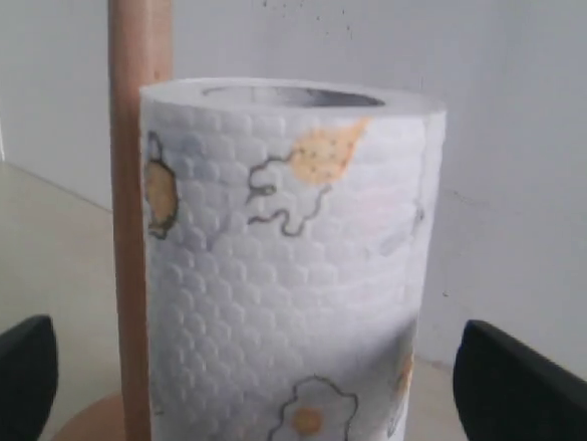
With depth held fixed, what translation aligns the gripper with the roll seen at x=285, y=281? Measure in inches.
0.2 to the right; 0.9 up

